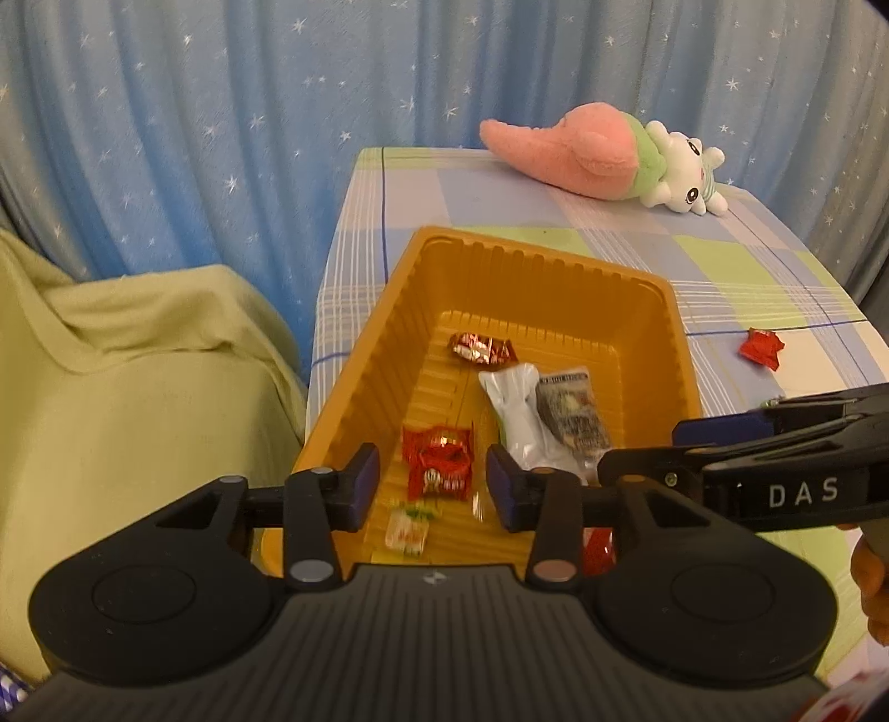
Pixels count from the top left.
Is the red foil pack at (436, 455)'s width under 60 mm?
yes
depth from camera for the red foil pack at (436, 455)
The red foil pack at (436, 455) has a depth from the camera of 244 mm.
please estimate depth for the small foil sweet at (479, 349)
Seen from the camera, the small foil sweet at (479, 349) lies at a depth of 302 mm.
